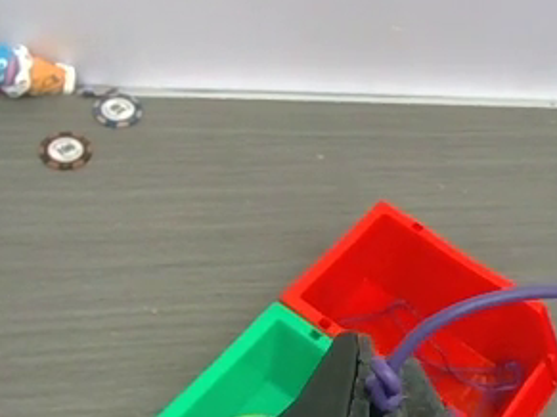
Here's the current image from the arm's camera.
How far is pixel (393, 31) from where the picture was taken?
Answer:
75.3 cm
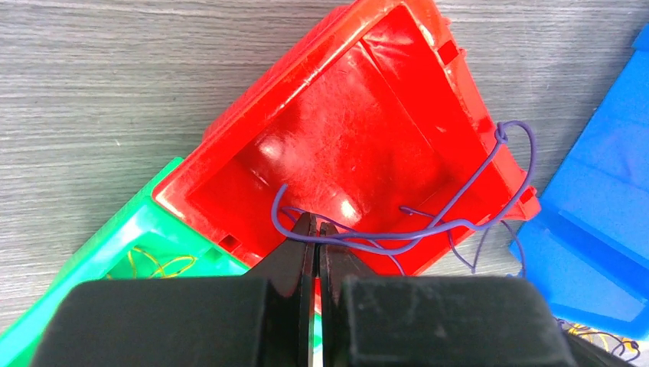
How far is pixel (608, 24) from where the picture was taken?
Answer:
21.8 cm
